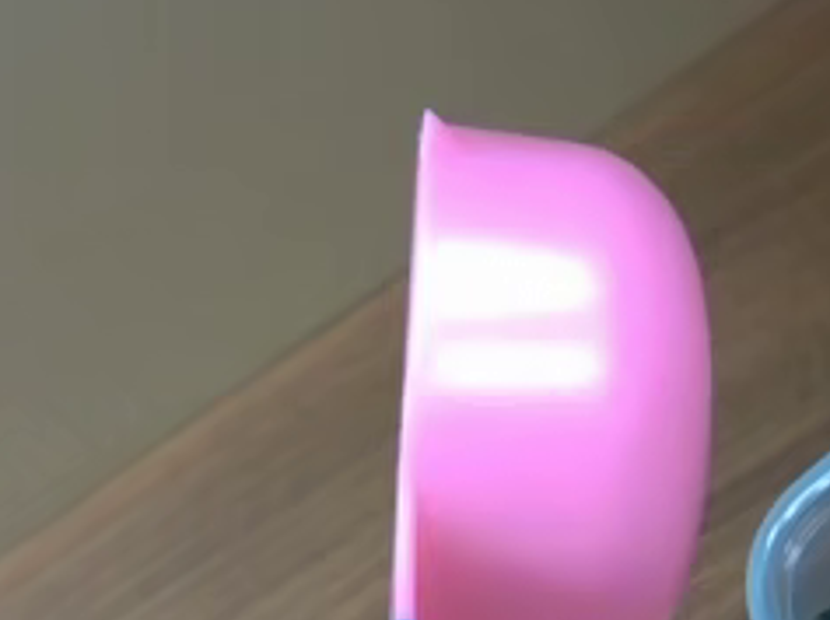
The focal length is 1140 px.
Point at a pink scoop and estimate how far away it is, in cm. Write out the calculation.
Pixel: (558, 324)
Edge pixels: (403, 409), (710, 427)
Span in pixels = sqrt((710 - 403)^2 + (427 - 409)^2) = 308 px
Real span: about 2.9 cm
Depth = focal length * real span / span in pixels = 1140 * 2.9 / 308 = 10.7 cm
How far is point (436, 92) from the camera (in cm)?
53.5
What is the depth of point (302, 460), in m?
0.533
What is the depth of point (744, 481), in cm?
40.7
